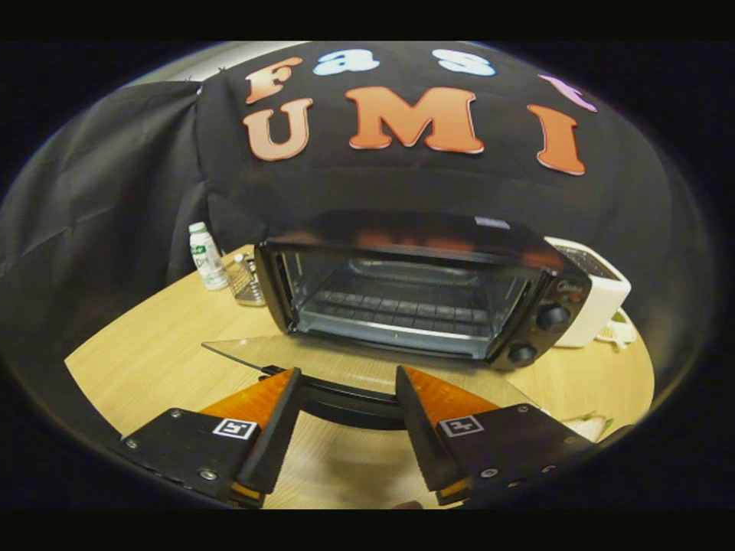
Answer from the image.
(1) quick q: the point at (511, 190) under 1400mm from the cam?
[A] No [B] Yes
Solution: B
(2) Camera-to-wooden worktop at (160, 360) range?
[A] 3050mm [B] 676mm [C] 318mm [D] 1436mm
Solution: C
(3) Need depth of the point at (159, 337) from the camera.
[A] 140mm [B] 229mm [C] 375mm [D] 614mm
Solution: C
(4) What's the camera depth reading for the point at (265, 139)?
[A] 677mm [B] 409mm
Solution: A
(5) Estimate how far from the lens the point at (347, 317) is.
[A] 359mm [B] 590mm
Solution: A
